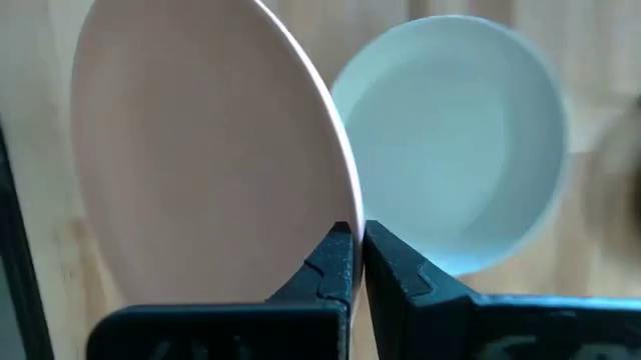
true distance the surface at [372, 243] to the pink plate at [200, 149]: 4 inches
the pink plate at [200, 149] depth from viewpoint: 6 inches
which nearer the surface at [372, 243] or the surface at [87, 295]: the surface at [372, 243]
